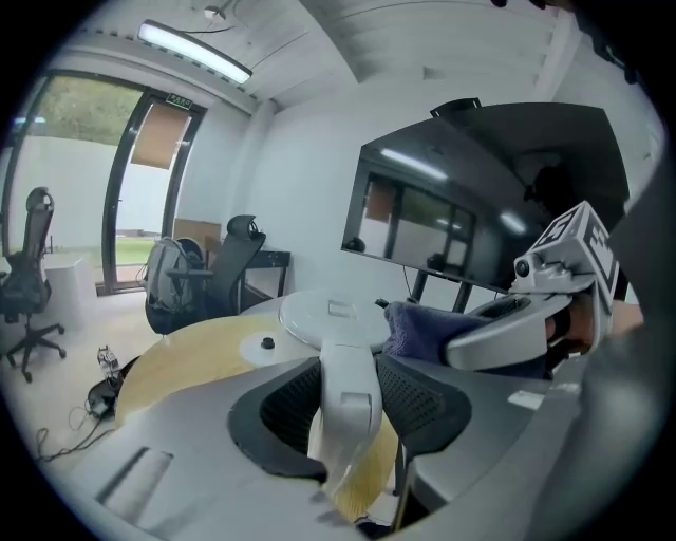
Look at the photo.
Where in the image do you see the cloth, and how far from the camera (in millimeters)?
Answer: (x=419, y=329), 103 millimeters
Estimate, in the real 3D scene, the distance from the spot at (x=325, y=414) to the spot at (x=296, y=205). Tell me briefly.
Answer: Straight line: 1578 millimeters.
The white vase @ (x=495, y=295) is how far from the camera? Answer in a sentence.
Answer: I can't spot any white vase.
